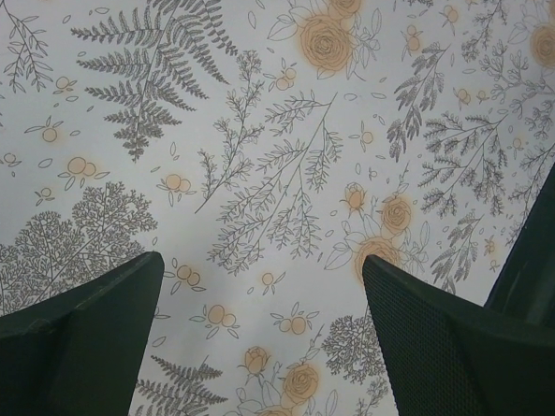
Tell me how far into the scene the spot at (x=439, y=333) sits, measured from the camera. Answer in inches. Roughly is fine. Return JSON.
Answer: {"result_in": 3}
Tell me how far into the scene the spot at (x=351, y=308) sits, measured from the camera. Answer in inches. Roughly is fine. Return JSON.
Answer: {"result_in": 11}
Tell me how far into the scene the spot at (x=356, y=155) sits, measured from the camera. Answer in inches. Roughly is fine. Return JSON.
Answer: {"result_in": 11}
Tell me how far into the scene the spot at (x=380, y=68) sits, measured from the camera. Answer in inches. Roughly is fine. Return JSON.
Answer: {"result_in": 11}
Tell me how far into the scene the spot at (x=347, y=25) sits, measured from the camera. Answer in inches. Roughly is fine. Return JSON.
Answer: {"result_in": 11}
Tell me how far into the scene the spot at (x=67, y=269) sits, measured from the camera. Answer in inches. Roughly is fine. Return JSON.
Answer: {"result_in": 9}
